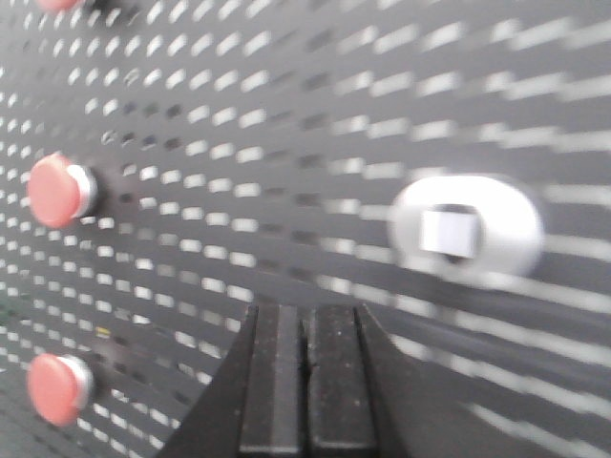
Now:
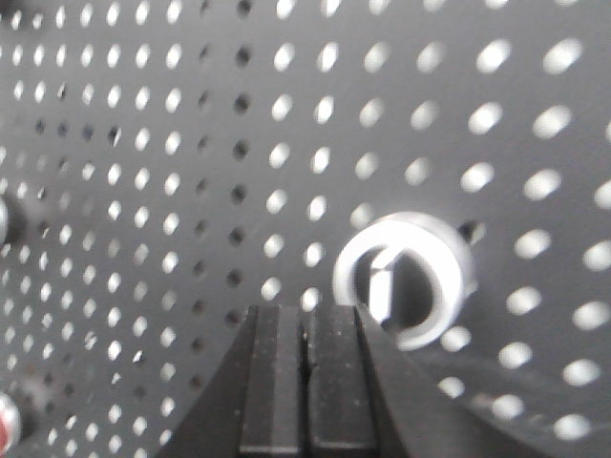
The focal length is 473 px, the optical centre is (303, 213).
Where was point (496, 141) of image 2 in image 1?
out of view
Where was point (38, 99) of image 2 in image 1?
[127, 85]
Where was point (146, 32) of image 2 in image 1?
[228, 26]
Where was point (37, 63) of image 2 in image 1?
[128, 54]
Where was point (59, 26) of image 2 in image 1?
[150, 22]
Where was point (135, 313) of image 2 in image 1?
[208, 275]
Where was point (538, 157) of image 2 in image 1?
out of view
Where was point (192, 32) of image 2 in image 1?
[272, 23]
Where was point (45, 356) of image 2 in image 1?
[119, 316]
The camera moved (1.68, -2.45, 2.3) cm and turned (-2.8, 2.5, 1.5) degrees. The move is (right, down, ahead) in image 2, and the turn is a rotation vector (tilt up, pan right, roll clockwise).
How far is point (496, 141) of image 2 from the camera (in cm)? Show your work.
In image 1: out of view, so can't triangulate
Depth ≈ 13.8 cm
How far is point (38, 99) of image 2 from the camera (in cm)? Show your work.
In image 1: (127, 85)
Lens distortion: small
Corrected for the turn = (127, 85) rotated by (2.8, -2.5, -1.5) degrees = (97, 62)
Disparity in x = 97 − 38 = 59 px
Pixels from centre = 97 − 303 = -206 px
Depth = (focal length × move right − pixels from centre × move ahead) / disparity = (473 × 1.68 − (-206) × 2.3) / 59 = (794.64 − (-473.8)) / 59 = 1268.44 / 59 = 21.5 cm
